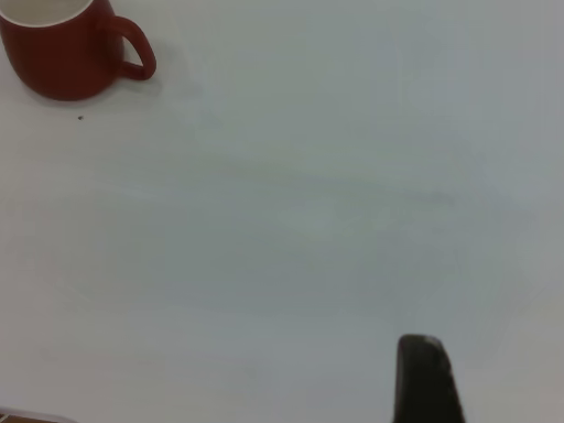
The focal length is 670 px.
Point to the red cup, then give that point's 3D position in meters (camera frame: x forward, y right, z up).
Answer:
[58,28], at (0.511, -0.168, 0.138)

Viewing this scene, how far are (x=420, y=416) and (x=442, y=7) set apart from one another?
1.998ft

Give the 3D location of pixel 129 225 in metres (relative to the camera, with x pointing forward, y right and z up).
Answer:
(0.529, -0.119, -0.011)

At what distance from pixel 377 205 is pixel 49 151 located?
0.275 meters

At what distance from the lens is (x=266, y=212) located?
1.753 ft

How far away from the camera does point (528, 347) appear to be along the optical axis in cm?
47.7

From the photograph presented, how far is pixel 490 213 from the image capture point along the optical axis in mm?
532

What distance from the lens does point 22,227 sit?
53.0cm

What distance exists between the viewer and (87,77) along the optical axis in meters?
0.565

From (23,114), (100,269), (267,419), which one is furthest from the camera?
(23,114)

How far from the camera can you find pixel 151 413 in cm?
45.8

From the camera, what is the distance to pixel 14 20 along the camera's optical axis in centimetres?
53.3

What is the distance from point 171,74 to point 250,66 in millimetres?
72

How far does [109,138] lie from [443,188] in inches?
11.10

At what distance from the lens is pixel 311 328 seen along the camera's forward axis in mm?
485

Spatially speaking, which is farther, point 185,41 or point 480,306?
point 185,41

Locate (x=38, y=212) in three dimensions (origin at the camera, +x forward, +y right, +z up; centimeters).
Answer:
(53.6, -19.2, 0.0)

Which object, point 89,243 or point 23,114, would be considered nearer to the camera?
point 89,243
